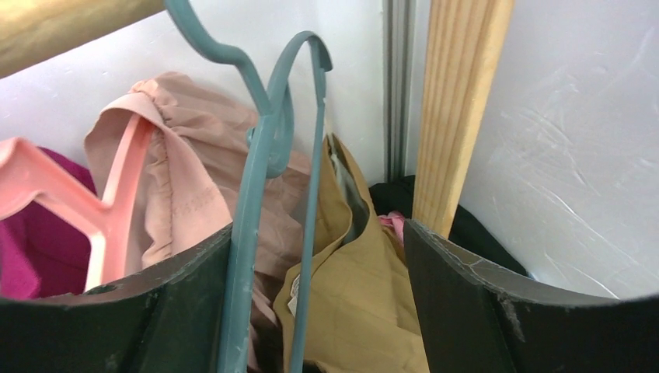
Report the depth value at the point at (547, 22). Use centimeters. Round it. About 29 cm.
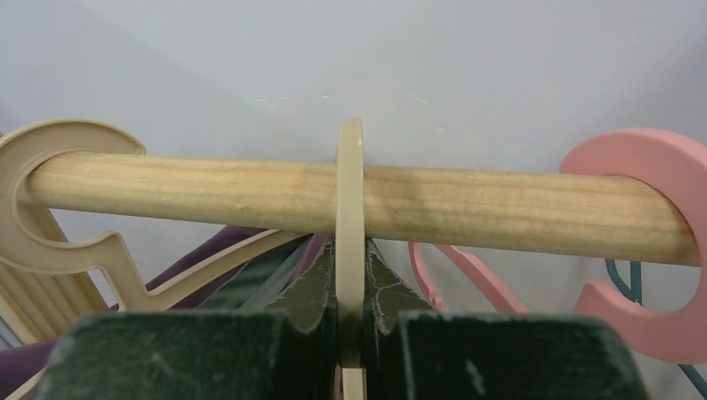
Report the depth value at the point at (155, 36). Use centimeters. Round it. About 36 cm.
